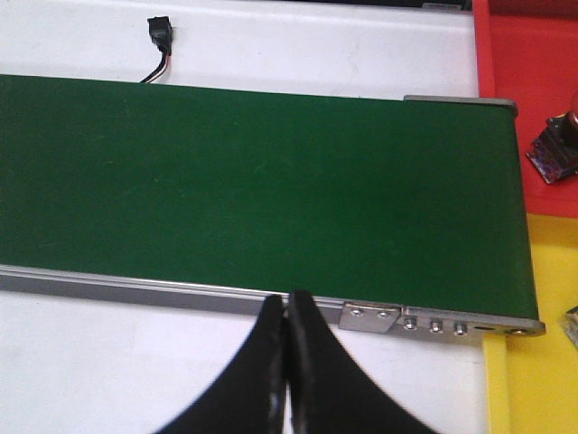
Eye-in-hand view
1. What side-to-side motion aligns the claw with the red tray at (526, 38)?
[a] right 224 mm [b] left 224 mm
[a]
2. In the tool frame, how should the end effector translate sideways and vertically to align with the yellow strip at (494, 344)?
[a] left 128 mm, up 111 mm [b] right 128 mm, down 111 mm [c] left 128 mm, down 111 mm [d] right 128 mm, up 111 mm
[b]
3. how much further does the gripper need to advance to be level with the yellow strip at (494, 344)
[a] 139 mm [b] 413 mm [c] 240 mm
[a]
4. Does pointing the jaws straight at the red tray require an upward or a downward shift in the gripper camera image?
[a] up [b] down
[a]
